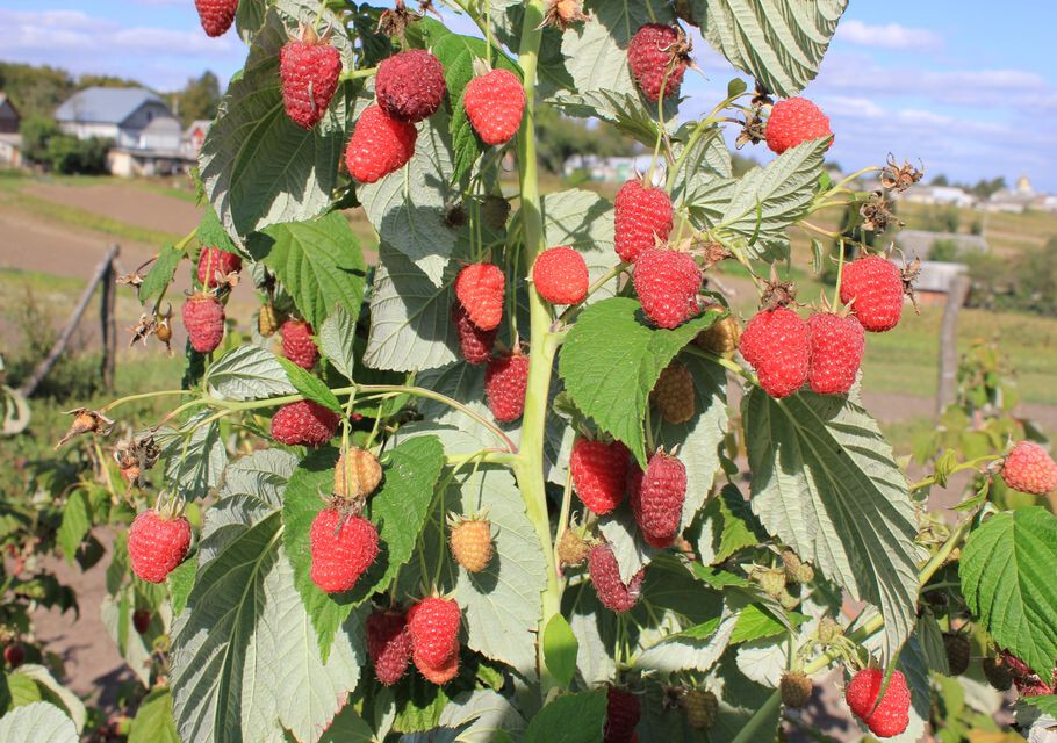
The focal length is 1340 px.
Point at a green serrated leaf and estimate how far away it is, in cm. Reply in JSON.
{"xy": [620, 365], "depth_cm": 37.9}
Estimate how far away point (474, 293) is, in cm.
39.9
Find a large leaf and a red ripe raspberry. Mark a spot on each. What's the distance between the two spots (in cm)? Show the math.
Large leaf: at (835, 499), depth: about 40.0 cm
Red ripe raspberry: at (660, 499), depth: about 38.6 cm
Offset in the image plane: about 5.4 cm
Depth offset = 40.0 - 38.6 = 1.4 cm
Distance = sqrt(offset in the image plane^2 + depth offset^2) = sqrt(5.4^2 + 1.4^2) = 5.6 cm
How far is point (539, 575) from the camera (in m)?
0.402
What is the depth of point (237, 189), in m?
0.404
